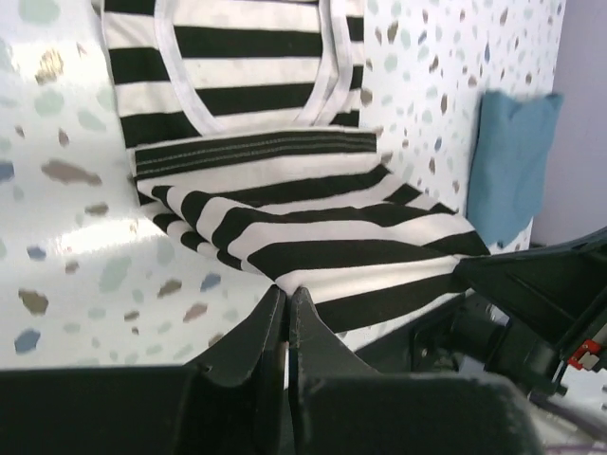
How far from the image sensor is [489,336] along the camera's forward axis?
1.568 feet

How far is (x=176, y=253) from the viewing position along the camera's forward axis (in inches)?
10.75

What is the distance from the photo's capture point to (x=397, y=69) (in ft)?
1.208

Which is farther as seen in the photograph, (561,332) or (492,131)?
(492,131)

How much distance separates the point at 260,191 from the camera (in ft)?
0.937

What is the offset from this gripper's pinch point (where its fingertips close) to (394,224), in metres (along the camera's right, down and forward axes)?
(0.066, -0.029, 0.106)

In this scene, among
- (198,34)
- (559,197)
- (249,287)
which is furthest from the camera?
(559,197)

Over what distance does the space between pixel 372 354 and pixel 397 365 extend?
0.061 metres

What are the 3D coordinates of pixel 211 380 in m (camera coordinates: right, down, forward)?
(-0.011, 0.017, 0.041)

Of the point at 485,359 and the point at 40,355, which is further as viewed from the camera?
the point at 485,359

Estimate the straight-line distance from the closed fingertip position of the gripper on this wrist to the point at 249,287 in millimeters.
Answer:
178

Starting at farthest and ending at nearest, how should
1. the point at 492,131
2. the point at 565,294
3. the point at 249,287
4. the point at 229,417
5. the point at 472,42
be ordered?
the point at 492,131 → the point at 472,42 → the point at 249,287 → the point at 565,294 → the point at 229,417

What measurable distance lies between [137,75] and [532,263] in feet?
0.916

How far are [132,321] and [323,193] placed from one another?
17.7 cm

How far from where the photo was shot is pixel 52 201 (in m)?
0.219

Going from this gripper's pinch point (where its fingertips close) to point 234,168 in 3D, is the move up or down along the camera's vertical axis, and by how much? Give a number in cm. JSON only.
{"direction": "up", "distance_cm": 7.1}

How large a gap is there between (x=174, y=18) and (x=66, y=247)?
16.1 cm

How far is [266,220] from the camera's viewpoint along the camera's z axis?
0.201 meters

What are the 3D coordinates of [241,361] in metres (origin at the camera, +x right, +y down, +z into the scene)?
(-0.014, 0.027, 0.075)

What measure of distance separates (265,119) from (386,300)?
0.172 m

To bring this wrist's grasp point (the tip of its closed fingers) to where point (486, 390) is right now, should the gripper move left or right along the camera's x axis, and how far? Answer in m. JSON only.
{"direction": "right", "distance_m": 0.024}

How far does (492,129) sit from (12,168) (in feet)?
1.578

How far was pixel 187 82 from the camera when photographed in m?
0.250

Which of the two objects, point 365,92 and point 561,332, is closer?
point 561,332

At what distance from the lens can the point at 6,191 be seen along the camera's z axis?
20.5cm

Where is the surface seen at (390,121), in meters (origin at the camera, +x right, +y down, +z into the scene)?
(0.083, -0.111, 0.378)

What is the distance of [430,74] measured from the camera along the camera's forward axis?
1.309ft
